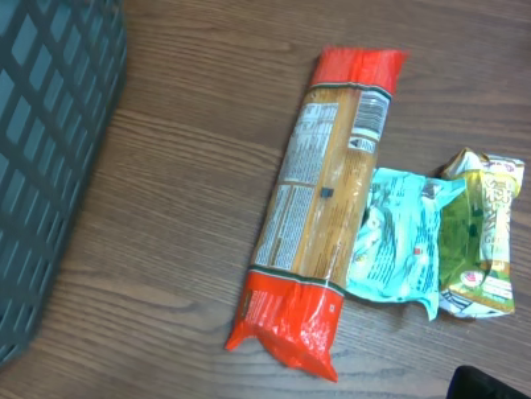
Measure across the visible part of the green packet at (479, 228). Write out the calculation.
Real size ~ 13.2 cm
Edge pixels: (473, 318), (484, 154)
Size in the image = sqrt((484 - 473)**2 + (318 - 154)**2) = 164 px
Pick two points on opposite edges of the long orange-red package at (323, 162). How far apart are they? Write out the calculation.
Real size ~ 28.4 cm
Edge pixels: (281, 361), (349, 47)
Size in the image = sqrt((349 - 281)**2 + (361 - 47)**2) = 321 px
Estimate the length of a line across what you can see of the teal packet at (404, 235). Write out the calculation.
Real size ~ 10.9 cm
Edge pixels: (390, 301), (418, 175)
Size in the image = sqrt((418 - 390)**2 + (301 - 175)**2) = 129 px
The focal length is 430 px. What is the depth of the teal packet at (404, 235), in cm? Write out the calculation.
Distance = focal length * real size / size in the image = 430 * 10.9 / 129 = 36.3 cm
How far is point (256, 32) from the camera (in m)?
0.45
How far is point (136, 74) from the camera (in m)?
0.44
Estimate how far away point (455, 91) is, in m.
0.42
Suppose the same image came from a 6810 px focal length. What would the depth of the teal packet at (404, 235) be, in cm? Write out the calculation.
Distance = focal length * real size / size in the image = 6810 * 10.9 / 129 = 575.4 cm
